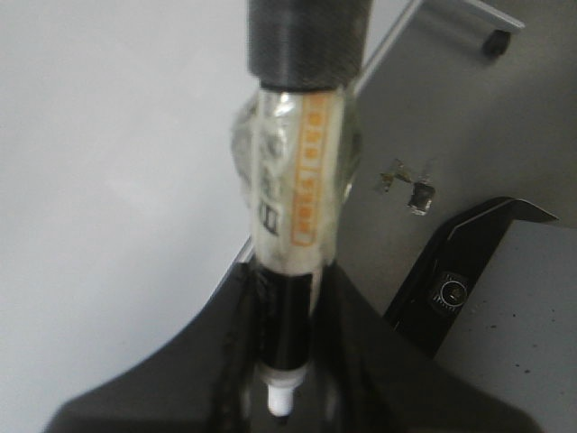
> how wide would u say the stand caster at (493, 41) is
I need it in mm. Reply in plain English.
The stand caster at (493, 41) is roughly 54 millimetres across.
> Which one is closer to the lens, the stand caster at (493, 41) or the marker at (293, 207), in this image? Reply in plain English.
For the stand caster at (493, 41) versus the marker at (293, 207), closer to the camera is the marker.
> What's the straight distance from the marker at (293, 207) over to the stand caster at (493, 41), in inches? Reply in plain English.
Between the marker at (293, 207) and the stand caster at (493, 41), the distance is 45.4 inches.
